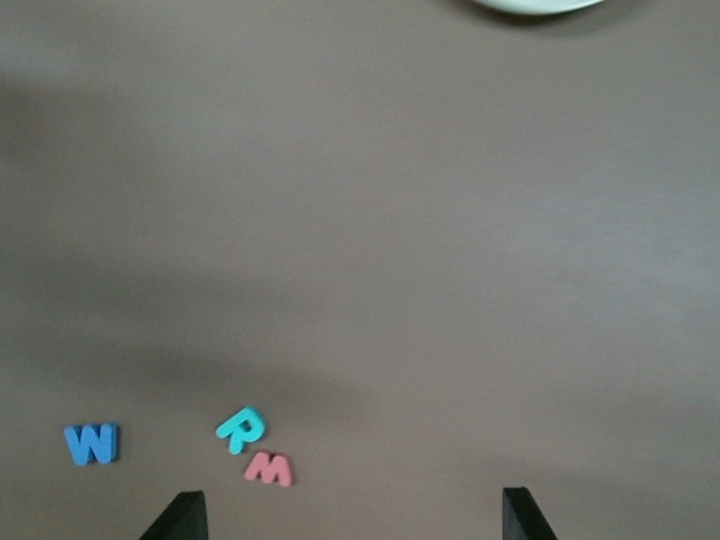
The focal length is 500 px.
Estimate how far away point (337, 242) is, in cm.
37.9
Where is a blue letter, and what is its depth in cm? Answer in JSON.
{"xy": [90, 444], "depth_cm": 39.2}
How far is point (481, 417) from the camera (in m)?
0.388
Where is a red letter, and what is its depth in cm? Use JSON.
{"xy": [269, 466], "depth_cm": 38.8}
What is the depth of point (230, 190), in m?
0.378
